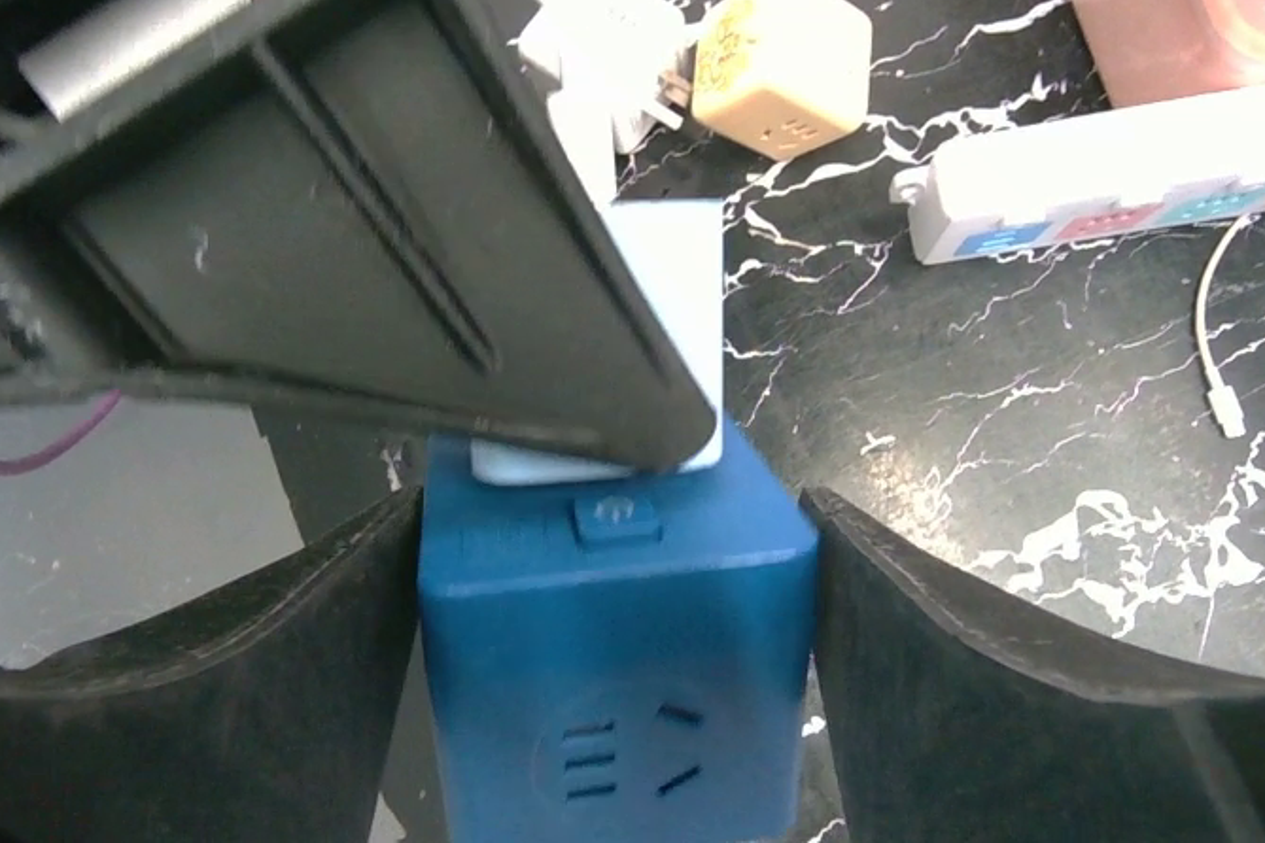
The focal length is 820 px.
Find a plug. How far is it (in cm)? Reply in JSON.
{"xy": [783, 44], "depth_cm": 33.0}
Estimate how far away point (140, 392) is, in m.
0.10
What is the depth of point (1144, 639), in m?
0.34
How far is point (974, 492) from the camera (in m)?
0.36
